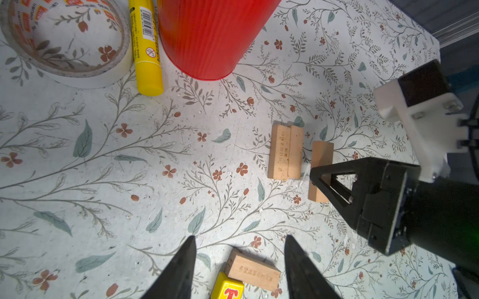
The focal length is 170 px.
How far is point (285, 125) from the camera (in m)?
0.27
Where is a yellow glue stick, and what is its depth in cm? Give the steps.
Position in the image: (146, 46)
Edges: (133, 49), (157, 46)
Size in pixels = √((157 - 133)² + (49 - 46)²) = 24 px
Real size ≈ 2.4 cm
Depth = focal length × real size / size in pixels = 170 × 2.4 / 24 = 17.0 cm
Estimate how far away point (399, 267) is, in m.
0.36
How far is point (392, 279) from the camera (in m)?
0.35
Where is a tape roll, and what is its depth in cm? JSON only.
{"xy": [64, 43], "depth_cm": 16.8}
